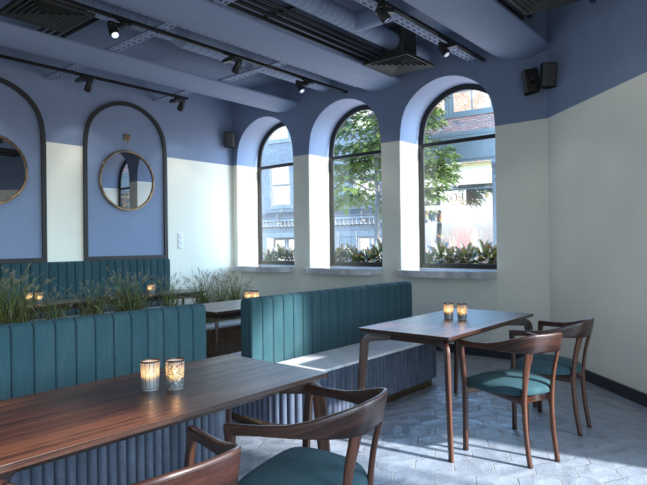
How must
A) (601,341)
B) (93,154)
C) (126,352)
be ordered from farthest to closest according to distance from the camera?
(93,154) → (601,341) → (126,352)

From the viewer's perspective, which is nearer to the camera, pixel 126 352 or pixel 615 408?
pixel 126 352

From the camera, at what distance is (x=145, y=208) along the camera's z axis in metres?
8.18

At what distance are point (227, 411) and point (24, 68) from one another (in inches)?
233

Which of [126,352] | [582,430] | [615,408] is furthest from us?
[615,408]

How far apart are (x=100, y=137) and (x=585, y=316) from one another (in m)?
6.38

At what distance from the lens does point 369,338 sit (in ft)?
12.7

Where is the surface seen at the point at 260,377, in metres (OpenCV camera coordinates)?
(-0.28, 0.59, 2.45)

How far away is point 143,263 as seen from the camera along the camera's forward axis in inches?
318

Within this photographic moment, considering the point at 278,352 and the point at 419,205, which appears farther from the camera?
the point at 419,205

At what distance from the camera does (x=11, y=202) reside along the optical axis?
6.78m

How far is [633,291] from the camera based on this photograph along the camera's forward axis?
15.3 ft

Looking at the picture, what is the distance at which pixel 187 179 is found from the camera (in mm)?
8747

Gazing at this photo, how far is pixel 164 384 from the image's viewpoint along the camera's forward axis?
235 cm

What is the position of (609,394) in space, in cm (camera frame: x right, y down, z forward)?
(249, 132, 487)

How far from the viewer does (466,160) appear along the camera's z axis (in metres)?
7.24

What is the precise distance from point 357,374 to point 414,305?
3.04 metres

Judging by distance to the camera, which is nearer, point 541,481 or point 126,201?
point 541,481

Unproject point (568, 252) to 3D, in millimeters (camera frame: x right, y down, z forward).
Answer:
(2487, 99, 5691)

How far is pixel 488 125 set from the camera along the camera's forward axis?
706 centimetres

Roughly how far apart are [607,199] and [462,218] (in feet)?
7.84

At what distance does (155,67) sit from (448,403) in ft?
17.0

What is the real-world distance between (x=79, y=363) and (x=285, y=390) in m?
1.28
